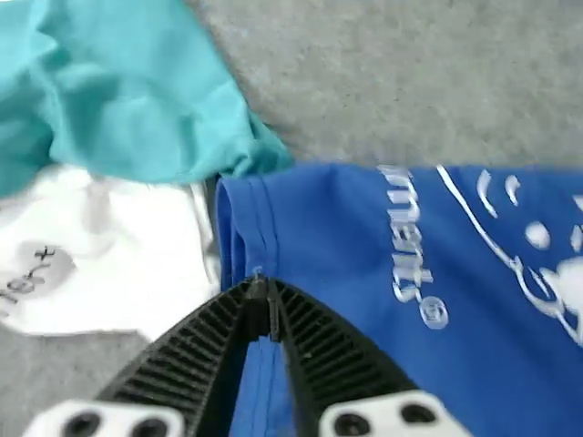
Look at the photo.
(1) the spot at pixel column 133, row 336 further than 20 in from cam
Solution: No
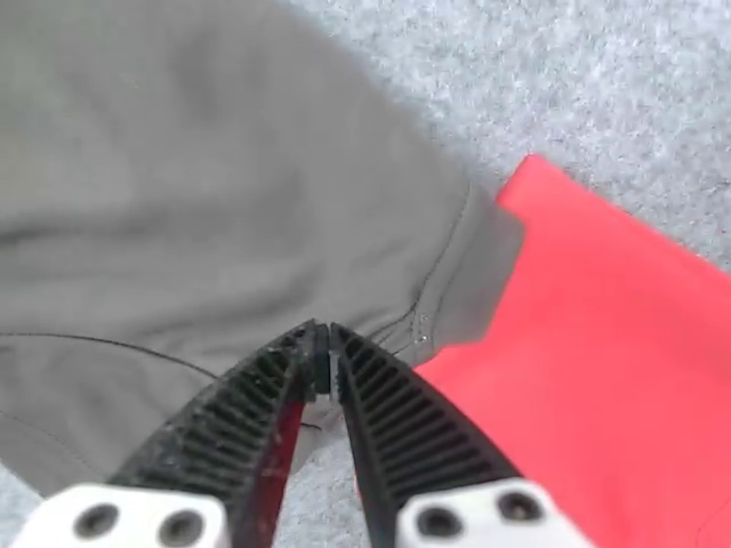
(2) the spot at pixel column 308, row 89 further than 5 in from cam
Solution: Yes
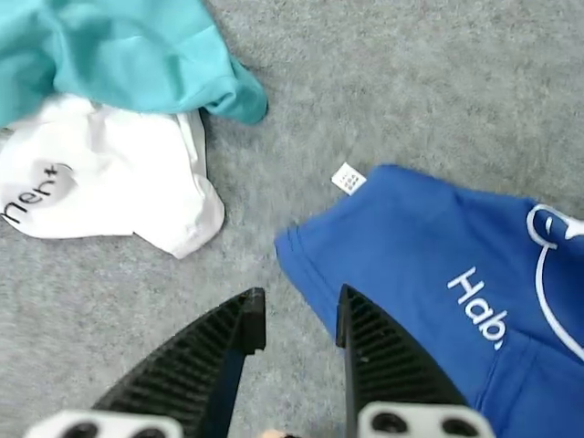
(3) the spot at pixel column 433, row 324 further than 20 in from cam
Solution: No
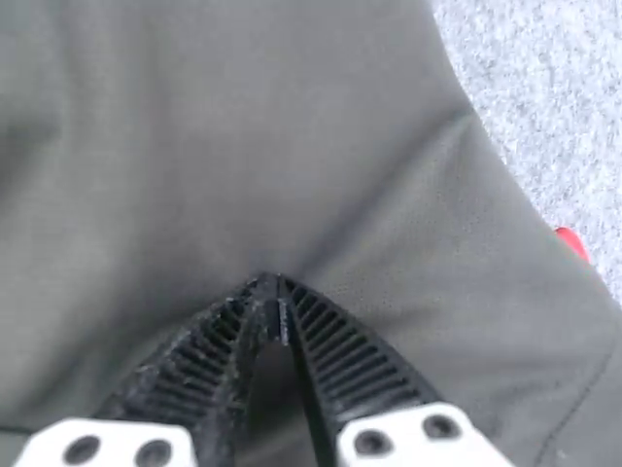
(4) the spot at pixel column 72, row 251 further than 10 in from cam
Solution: No
